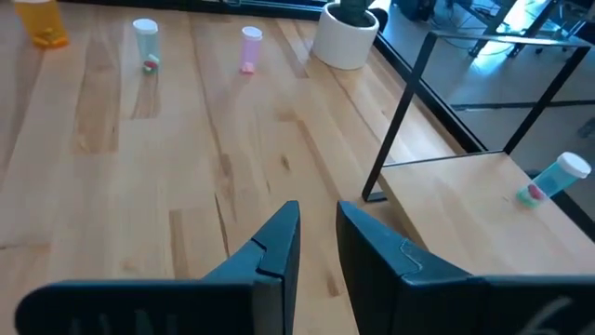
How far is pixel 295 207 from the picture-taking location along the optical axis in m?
0.101

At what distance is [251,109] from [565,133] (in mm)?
2657

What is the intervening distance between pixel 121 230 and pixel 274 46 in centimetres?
38.0

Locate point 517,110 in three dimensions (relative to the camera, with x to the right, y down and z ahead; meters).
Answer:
(1.651, -0.436, 2.251)

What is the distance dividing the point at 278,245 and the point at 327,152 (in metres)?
0.306

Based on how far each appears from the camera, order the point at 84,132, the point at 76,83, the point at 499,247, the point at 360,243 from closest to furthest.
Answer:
the point at 360,243, the point at 499,247, the point at 84,132, the point at 76,83

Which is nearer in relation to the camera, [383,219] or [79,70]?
[383,219]

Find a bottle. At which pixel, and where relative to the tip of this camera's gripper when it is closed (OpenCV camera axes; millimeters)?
[553,179], offset (249, -8, 194)

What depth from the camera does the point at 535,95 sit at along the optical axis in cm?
252.2

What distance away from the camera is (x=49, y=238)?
0.781 feet

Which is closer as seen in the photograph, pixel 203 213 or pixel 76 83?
pixel 203 213

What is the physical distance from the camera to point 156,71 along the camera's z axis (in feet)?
1.319

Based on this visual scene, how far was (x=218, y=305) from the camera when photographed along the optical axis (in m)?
0.034

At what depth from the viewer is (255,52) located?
42.6 centimetres

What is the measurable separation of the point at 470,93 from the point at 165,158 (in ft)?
8.258

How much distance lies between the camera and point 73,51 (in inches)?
15.42

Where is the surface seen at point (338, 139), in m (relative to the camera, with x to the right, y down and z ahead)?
(0.054, -0.038, 0.394)

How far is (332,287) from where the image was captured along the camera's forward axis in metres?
0.263
